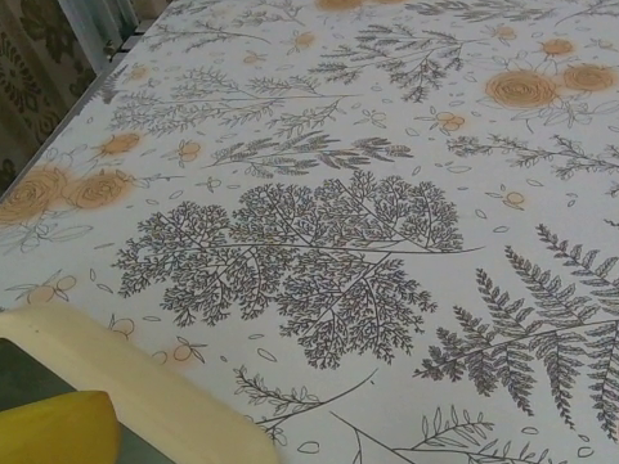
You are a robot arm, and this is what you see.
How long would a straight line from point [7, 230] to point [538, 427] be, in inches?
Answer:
Just about 10.1in.
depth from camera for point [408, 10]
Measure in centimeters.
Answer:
Roughly 36.9cm from the viewpoint.
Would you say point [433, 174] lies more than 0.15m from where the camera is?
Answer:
yes
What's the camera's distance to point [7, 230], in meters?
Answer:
Roughly 0.263m from the viewpoint.
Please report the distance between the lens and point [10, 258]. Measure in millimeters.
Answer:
Point [10, 258] sits about 249mm away.
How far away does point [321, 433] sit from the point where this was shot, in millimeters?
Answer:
Approximately 167mm.
